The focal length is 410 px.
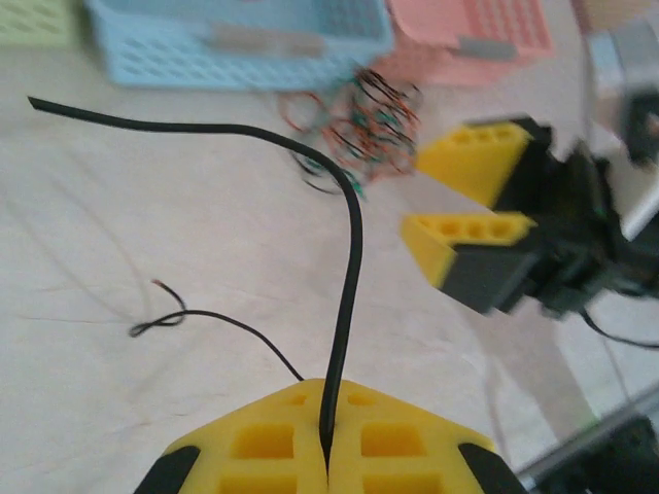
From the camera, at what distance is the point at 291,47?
0.27 m

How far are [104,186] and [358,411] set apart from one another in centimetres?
26.8

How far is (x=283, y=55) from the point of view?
274mm

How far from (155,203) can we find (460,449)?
27.7 cm

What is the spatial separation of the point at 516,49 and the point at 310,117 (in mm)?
211

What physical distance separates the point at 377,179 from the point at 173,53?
7.92 inches

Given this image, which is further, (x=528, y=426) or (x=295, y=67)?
(x=528, y=426)

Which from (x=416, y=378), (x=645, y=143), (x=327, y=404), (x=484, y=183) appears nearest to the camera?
(x=327, y=404)

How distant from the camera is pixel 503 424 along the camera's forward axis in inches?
15.28

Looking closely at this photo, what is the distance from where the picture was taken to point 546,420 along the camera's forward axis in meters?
0.41

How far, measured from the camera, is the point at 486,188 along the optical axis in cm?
25.7

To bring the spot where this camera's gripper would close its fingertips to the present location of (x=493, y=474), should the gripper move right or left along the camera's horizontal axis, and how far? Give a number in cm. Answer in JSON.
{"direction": "right", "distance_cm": 2.3}

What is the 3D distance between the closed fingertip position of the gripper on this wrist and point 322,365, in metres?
0.23

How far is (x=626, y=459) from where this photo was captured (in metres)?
0.42

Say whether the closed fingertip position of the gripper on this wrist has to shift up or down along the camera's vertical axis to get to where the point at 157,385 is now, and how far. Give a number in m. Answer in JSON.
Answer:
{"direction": "down", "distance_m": 0.056}

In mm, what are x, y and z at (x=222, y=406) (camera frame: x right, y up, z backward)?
(-70, -110, -282)

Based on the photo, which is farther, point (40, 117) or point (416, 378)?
point (416, 378)

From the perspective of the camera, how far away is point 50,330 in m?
0.25

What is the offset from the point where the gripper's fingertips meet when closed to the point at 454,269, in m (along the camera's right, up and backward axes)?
(0.064, 0.025, -0.108)

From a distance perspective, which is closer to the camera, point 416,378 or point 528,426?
point 416,378

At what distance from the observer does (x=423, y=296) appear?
378 millimetres

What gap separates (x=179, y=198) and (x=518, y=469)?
0.40 m

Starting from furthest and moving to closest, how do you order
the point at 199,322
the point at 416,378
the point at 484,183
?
the point at 416,378
the point at 199,322
the point at 484,183

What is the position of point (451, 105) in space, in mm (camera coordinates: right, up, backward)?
(143, 160, -450)

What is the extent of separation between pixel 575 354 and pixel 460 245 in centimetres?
36.3

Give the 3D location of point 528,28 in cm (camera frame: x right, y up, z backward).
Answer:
(22.0, 23.6, -42.9)

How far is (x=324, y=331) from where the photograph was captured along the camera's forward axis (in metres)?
0.33
